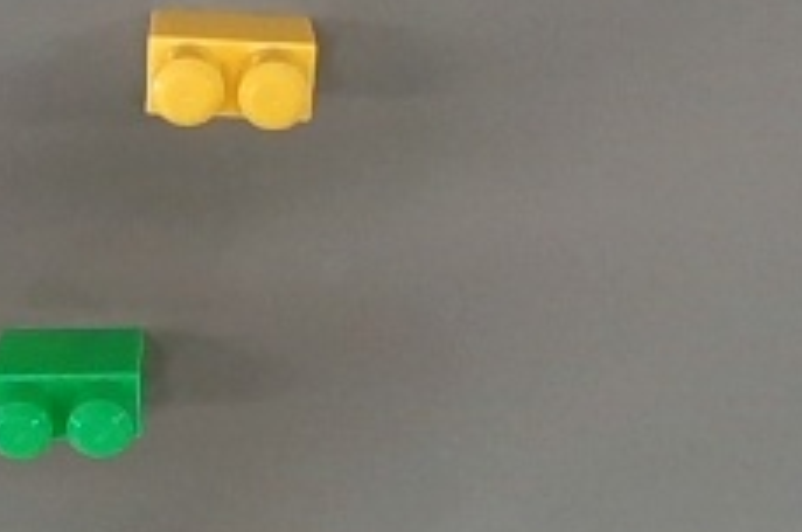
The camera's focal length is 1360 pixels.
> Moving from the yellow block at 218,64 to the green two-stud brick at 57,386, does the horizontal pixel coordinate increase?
no
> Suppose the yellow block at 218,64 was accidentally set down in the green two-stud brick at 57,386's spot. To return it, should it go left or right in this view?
right
